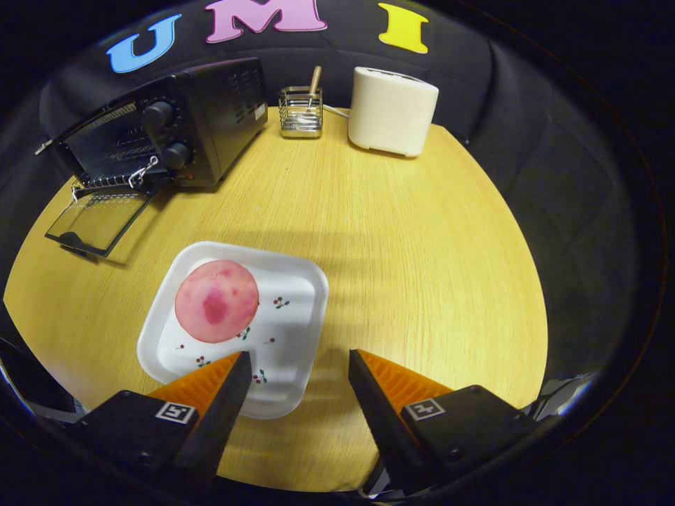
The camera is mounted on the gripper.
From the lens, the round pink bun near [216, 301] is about 18.4 cm away.
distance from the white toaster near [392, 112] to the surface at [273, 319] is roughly 34.9 cm
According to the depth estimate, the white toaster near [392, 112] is 27.6 cm from the camera.
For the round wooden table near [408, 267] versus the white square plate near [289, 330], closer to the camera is the white square plate.
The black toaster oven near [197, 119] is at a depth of 16.8 cm.
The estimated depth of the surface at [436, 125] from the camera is 52.6 cm.
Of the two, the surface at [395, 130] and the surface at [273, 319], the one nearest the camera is the surface at [273, 319].
